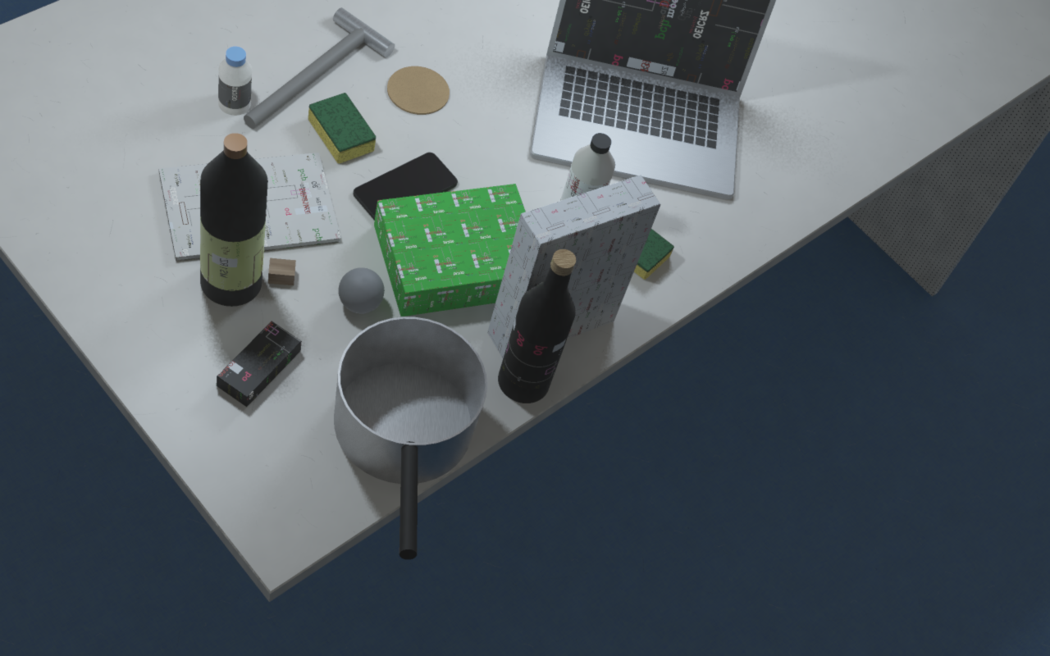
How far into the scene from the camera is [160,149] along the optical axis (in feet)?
7.683

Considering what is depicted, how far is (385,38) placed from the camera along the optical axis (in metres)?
2.515

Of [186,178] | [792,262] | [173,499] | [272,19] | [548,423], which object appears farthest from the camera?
[792,262]

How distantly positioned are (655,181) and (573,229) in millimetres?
475

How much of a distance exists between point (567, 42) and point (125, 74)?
71.1cm

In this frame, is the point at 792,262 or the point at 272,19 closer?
the point at 272,19

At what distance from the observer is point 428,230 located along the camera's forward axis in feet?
7.440

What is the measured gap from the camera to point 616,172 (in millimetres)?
2462

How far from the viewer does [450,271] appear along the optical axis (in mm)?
2234

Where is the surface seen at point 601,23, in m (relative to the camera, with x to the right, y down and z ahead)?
(0.125, -0.497, 2.522)

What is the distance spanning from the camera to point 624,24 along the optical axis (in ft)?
8.263

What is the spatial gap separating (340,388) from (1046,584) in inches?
70.15

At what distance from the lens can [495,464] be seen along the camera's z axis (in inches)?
121.61

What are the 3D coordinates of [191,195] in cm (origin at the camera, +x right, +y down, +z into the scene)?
(-49.4, -19.6, 229.2)

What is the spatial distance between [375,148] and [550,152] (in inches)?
10.94

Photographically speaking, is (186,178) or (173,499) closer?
(186,178)

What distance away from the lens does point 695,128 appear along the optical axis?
254.3cm
